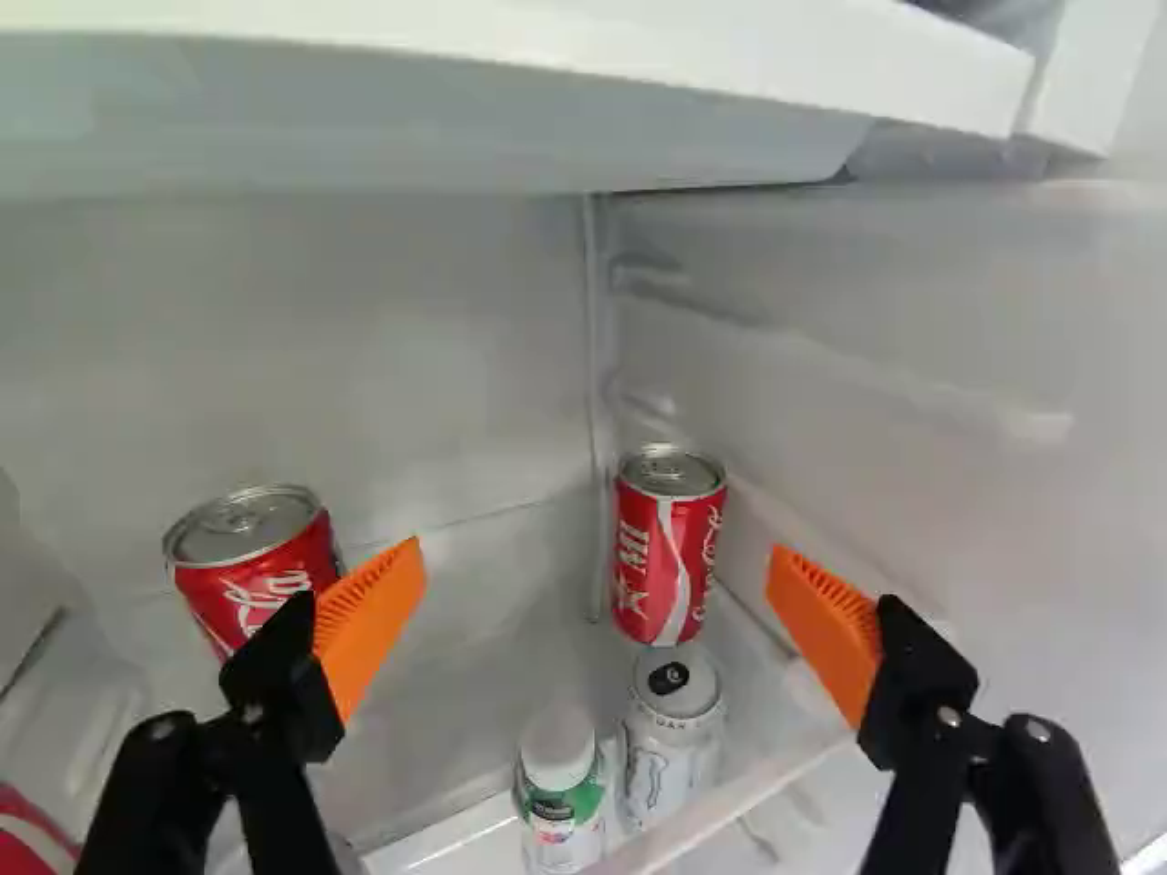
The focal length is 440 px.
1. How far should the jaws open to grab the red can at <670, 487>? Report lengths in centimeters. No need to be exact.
5 cm wide.
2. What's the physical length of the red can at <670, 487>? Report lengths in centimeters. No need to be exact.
around 11 cm
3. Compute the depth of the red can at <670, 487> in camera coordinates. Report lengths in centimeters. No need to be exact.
Roughly 21 cm.
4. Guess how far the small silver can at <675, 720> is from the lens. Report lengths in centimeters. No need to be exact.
It's 23 cm away.
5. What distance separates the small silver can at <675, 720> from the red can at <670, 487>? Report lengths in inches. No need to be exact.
Roughly 5 in.
